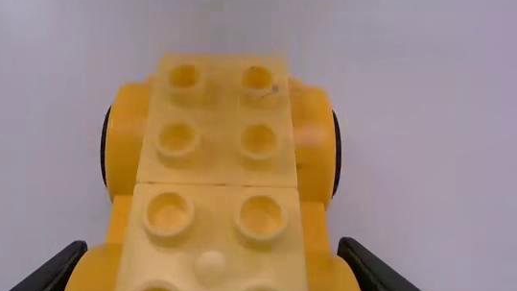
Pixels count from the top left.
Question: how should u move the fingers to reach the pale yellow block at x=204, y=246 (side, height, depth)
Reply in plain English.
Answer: 0.2 cm to the left, 2.4 cm up and 2.0 cm back, gripper frame.

